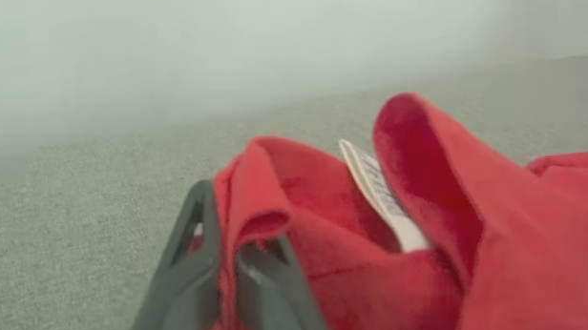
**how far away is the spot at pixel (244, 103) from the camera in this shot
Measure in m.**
roughly 0.538 meters

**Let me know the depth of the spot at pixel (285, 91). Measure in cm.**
roughly 56.1 centimeters

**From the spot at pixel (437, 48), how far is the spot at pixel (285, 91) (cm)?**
roughly 22.6 centimeters

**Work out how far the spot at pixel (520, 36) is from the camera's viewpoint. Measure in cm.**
roughly 72.6 centimeters

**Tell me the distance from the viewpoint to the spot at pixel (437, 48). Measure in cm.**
roughly 65.2 centimeters

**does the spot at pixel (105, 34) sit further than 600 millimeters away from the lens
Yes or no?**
no

